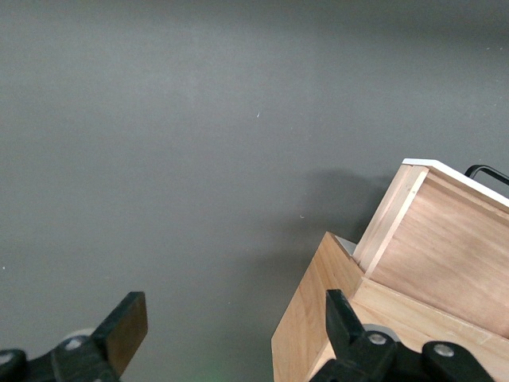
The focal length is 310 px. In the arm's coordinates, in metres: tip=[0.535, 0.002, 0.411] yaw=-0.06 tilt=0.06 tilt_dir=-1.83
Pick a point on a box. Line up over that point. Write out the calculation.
Box: pixel (413, 302)
Spot straight below the gripper: (254, 194)
Gap right in the picture: about 0.205 m
Gap up in the picture: about -0.115 m
Picture right, in the arm's axes = (cos(yaw), sin(yaw)) = (cos(-0.06), sin(-0.06)) = (0.998, -0.060)
Picture up, in the arm's axes = (-sin(yaw), cos(yaw)) = (0.060, 0.998)
Move = gap right * picture right + gap up * picture up = 0.205 * (0.998, -0.060) + (-0.115) * (0.060, 0.998) = (0.198, -0.127) m
Goal = tip + move = (0.535, 0.002) + (0.198, -0.127) = (0.733, -0.125) m
Length of the move = sqrt(0.198^2 + (-0.127)^2) = 0.235 m
Lined up already (within 0.02 m)? 0.235 >= 0.02, so no
